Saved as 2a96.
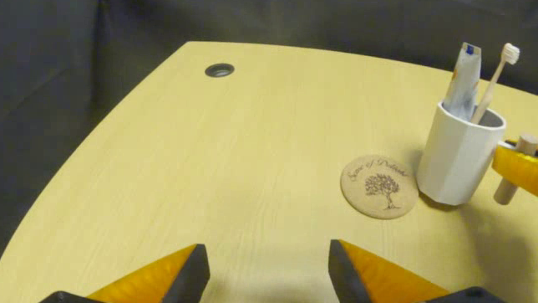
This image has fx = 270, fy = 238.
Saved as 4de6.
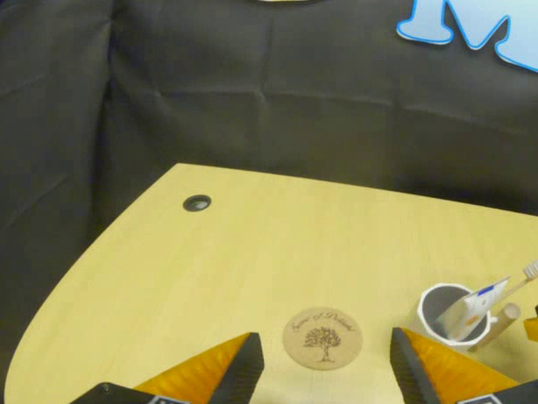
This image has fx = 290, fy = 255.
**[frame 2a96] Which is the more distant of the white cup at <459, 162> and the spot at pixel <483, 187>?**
The spot at pixel <483, 187>.

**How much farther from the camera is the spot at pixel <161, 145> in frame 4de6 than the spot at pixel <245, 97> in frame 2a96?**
409 millimeters.

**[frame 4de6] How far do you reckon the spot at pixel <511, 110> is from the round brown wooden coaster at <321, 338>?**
~682 millimeters.

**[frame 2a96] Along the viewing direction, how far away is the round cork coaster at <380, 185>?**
~312 millimeters.

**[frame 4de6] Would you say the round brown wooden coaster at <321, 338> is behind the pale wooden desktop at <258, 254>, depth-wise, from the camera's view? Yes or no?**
No.

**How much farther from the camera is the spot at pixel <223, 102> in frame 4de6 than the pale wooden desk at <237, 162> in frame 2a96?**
364 millimeters.

